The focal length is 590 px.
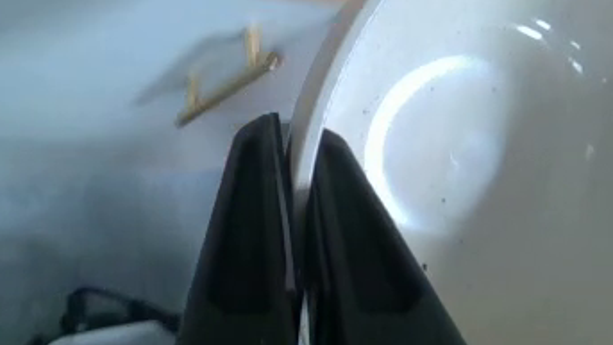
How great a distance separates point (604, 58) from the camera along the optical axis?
0.525ft

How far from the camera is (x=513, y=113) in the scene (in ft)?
0.539

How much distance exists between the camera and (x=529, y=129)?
0.546 feet

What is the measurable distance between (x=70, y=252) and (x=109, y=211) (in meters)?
0.091

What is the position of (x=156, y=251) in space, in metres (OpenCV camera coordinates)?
(-0.260, 0.135, 0.990)

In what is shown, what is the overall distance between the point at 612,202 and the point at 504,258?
0.105ft

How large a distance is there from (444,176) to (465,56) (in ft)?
0.106

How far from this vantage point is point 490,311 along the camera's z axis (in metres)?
0.164

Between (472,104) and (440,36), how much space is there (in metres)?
0.024

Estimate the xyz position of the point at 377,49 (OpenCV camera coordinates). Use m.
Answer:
(0.016, -0.029, 0.138)

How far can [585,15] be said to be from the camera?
0.504 ft

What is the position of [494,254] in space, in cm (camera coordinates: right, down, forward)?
(5.2, 2.3, 16.8)

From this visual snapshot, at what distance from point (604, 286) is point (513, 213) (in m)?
0.030

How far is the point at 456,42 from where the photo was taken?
5.93 inches

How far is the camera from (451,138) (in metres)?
0.161

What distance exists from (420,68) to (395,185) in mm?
31

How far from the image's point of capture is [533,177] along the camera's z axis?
0.169m

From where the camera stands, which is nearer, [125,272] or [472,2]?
[472,2]

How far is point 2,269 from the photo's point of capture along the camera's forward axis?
2.769ft
